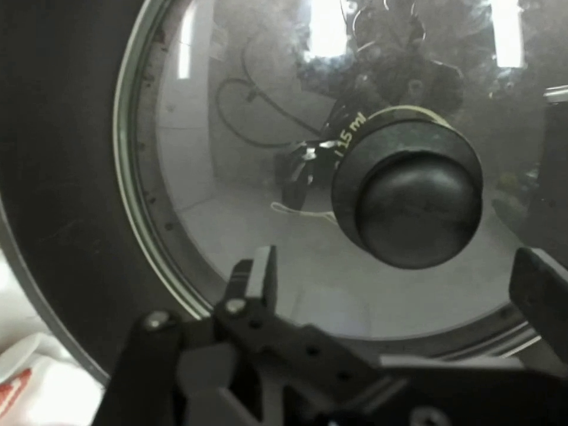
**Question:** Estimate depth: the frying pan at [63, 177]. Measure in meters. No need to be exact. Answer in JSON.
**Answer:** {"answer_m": 0.19}

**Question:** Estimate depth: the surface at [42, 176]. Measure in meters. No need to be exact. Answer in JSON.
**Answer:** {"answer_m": 0.18}

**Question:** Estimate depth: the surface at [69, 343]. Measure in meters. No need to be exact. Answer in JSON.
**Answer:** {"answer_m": 0.18}

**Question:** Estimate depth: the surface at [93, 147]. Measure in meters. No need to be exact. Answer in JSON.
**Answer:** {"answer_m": 0.20}

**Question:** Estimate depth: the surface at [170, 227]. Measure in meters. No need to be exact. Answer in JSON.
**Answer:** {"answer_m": 0.22}

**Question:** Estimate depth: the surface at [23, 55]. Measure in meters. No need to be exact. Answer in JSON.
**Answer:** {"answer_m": 0.16}

